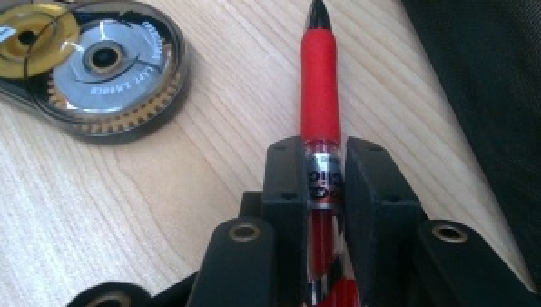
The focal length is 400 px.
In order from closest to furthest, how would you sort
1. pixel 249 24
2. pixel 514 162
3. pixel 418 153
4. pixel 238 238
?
pixel 238 238, pixel 514 162, pixel 418 153, pixel 249 24

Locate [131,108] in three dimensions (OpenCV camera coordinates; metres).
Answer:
(-0.040, -0.013, 0.117)

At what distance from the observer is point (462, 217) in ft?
0.379

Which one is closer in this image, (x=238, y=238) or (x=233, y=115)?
(x=238, y=238)

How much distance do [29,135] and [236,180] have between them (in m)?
0.067

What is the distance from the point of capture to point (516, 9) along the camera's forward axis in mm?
84

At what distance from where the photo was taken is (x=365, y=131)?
0.128 metres

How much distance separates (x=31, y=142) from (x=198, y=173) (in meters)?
0.054

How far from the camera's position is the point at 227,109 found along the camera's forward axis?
0.131m

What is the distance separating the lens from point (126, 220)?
114 mm

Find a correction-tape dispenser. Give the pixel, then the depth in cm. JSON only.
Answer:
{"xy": [71, 60], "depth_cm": 12.2}

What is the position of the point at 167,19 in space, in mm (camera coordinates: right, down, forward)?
(-33, -44, 130)

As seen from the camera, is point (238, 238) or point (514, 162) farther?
point (514, 162)

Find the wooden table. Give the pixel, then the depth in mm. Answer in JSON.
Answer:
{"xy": [9, 237], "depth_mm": 112}

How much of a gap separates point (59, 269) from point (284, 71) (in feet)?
0.301

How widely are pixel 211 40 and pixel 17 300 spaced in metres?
0.099

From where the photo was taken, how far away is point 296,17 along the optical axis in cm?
15.0

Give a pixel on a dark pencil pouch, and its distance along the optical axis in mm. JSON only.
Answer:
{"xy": [536, 118], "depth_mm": 91}

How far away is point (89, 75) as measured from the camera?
120 mm

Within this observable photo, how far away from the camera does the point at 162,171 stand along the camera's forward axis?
121mm

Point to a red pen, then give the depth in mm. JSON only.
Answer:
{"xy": [318, 91], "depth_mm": 107}
